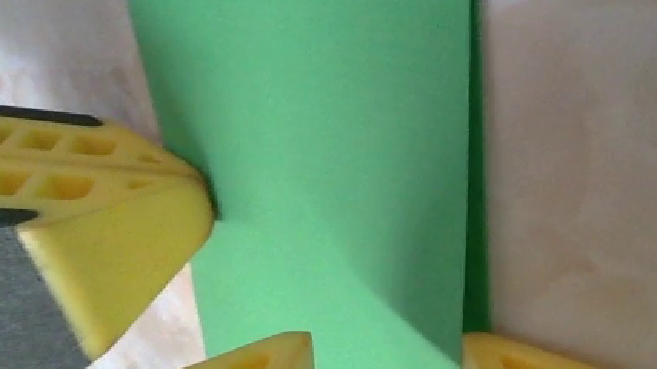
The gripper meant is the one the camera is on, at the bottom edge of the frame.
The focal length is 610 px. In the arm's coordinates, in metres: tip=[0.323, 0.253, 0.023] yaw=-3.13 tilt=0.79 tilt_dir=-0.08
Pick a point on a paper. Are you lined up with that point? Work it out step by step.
Paper: pixel (306, 5)
Spot straight below the gripper: (437, 326)
Offset right in the image ≈ -0.028 m
Offset up in the image ≈ 0.050 m
Image right, in the arm's axes = (cos(yaw), sin(yaw)) = (cos(-3.13), sin(-3.13)) = (-1.000, -0.012)
Image up, in the arm's axes = (-sin(yaw), cos(yaw)) = (0.012, -1.000)
Move = offset right × image right + offset up × image up = -0.028 × (-1.000, -0.012) + 0.050 × (0.012, -1.000) = (0.029, -0.050) m
Goal = tip + move = (0.323, 0.253) + (0.029, -0.050) = (0.352, 0.203) m
Distance to move = √(0.029² + (-0.050)²) = 0.058 m
Lined up (within 0.02 m)? 0.058 ≥ 0.02, so no
